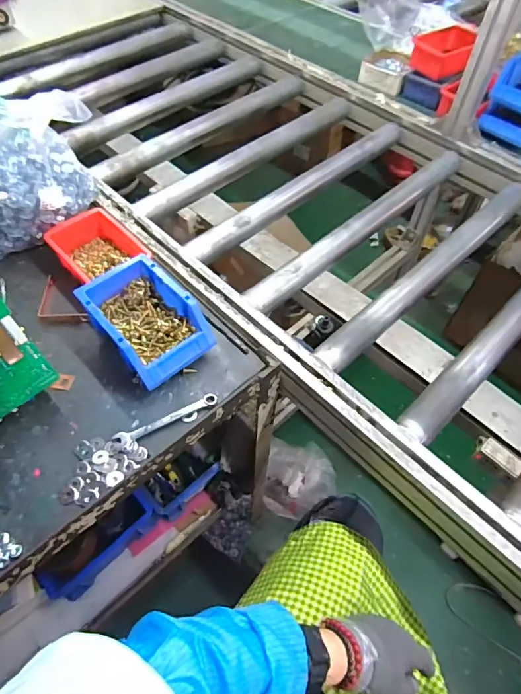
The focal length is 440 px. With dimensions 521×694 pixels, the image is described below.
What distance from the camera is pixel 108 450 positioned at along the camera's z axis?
1.653ft

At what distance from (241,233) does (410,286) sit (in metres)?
0.304

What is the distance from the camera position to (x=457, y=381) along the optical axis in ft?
1.968

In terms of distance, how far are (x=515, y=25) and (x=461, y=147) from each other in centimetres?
32.3

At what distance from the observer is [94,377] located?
0.562 metres

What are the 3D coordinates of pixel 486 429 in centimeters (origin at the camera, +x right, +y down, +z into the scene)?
(40.7, 14.9, 79.1)

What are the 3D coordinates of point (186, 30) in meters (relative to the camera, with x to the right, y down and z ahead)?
(-0.213, -0.907, 1.258)

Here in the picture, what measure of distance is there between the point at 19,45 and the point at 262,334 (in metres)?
1.161

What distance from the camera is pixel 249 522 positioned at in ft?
3.664

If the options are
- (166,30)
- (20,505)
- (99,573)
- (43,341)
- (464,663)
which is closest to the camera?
(20,505)

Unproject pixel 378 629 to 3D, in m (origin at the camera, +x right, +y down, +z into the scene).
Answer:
(0.133, 0.319, 0.497)

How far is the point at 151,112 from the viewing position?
1.042 metres

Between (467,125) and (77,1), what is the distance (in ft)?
4.036

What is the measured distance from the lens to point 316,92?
1.098 m

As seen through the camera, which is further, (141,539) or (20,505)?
(141,539)

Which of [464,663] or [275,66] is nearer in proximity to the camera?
[464,663]

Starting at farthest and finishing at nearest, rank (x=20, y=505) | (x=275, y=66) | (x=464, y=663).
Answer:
1. (x=275, y=66)
2. (x=464, y=663)
3. (x=20, y=505)

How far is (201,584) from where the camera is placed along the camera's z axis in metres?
1.068

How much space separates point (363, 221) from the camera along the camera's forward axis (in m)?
0.785

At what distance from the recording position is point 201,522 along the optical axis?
0.844 meters

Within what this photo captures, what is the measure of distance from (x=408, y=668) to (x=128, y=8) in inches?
68.54

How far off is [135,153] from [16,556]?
752 mm

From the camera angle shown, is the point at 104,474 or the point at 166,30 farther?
the point at 166,30
